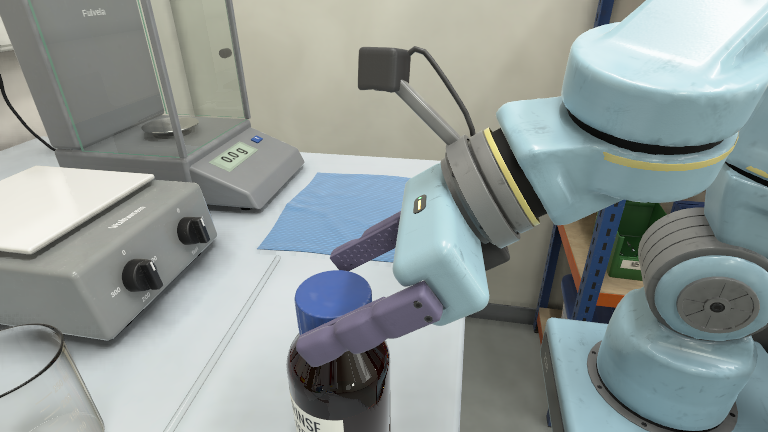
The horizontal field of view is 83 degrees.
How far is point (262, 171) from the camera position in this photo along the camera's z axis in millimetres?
703

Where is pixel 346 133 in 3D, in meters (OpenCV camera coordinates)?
(-0.129, -0.284, 1.501)

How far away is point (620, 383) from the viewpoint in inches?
20.58

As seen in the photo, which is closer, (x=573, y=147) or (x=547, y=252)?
(x=573, y=147)

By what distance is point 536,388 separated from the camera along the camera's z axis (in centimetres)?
145.9

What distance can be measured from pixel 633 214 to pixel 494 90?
54.7 cm

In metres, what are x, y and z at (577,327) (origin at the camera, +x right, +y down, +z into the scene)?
(0.288, 0.166, 0.650)

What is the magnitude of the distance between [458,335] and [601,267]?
29.72 inches

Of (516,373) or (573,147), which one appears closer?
(573,147)

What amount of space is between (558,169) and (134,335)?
426 millimetres

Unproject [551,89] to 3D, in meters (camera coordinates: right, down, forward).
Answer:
(0.502, -0.379, 1.306)

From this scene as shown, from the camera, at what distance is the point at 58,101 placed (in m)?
0.625

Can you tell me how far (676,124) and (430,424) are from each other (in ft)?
0.899

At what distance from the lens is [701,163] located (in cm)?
20.0

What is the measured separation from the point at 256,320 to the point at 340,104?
1.112m

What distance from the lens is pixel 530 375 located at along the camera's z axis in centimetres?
150.7

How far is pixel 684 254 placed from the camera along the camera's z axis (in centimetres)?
43.3

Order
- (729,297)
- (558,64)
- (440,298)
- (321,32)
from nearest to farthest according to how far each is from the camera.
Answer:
(440,298), (729,297), (558,64), (321,32)

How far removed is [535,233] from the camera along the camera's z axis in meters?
1.541

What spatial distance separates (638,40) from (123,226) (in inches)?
18.54

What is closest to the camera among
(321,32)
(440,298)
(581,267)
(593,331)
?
(440,298)

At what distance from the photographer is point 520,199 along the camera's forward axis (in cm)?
22.6

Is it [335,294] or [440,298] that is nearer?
[440,298]
